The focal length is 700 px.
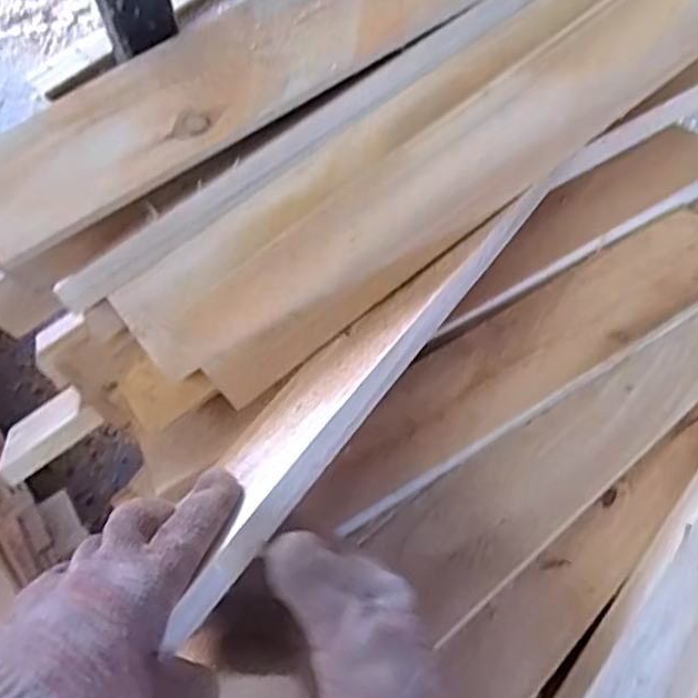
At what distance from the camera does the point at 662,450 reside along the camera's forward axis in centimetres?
49.2

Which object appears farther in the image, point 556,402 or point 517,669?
point 556,402

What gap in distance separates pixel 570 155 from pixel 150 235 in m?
0.293

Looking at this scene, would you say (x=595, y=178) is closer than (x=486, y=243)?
No

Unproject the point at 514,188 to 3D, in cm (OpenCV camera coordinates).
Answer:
(11.2, -11.0, 47.0)

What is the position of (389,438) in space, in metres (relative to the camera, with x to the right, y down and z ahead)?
(0.027, 0.059, 0.479)

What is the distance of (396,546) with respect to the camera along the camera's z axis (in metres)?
0.459

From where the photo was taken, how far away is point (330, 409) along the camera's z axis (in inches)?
15.43

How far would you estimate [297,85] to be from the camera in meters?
0.431

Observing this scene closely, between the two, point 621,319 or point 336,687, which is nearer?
point 336,687

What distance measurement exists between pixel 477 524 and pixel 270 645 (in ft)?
0.489

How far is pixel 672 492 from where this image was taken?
0.477 meters

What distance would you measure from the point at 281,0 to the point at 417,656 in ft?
1.261

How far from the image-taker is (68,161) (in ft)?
1.338

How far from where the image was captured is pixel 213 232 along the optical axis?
0.444 meters

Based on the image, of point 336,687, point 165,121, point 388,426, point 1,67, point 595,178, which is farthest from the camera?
point 1,67

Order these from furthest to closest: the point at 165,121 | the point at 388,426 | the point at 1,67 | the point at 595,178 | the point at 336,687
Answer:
the point at 1,67
the point at 595,178
the point at 388,426
the point at 165,121
the point at 336,687

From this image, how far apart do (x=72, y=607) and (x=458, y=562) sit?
235mm

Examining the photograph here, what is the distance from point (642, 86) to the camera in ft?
1.569

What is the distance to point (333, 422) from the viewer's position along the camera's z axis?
386mm

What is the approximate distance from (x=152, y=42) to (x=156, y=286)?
0.155 meters

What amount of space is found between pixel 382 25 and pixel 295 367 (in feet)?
0.751

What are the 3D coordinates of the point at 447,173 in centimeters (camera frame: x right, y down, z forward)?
(6.5, -11.6, 45.4)
